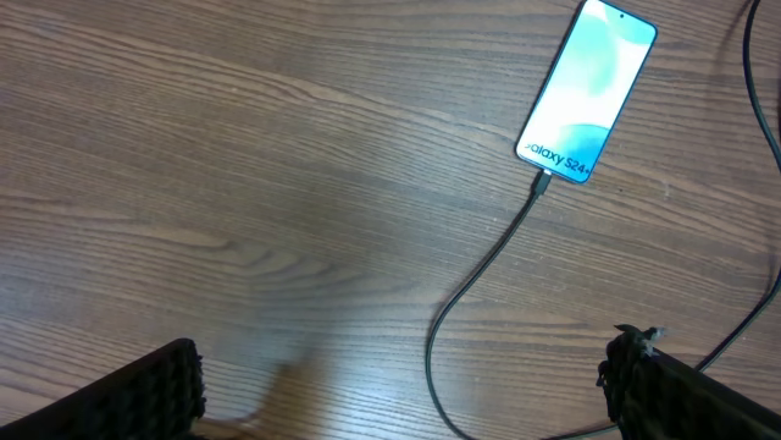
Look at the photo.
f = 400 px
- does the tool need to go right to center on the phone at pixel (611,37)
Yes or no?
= Yes
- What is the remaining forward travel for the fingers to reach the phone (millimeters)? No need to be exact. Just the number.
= 325
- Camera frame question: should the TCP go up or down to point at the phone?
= up
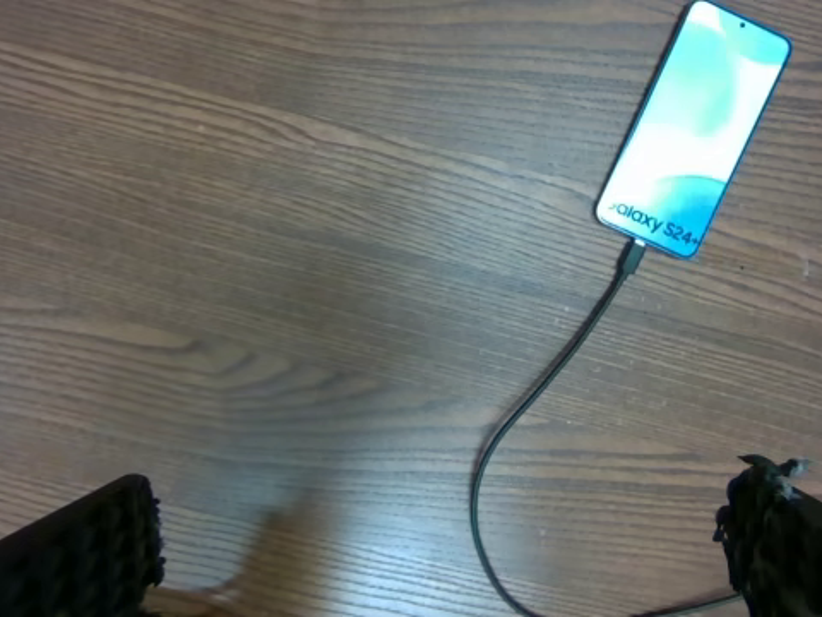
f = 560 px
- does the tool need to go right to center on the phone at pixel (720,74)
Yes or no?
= Yes
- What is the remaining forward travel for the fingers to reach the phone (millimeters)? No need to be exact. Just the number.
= 323
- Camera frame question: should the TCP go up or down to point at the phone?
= up
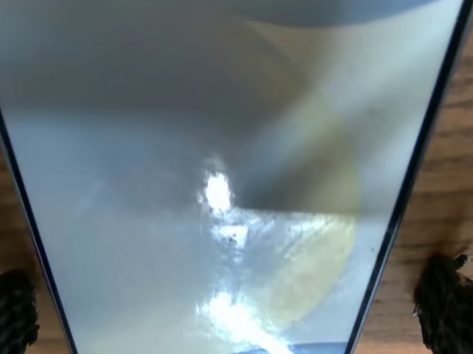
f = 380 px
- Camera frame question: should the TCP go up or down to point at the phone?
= up
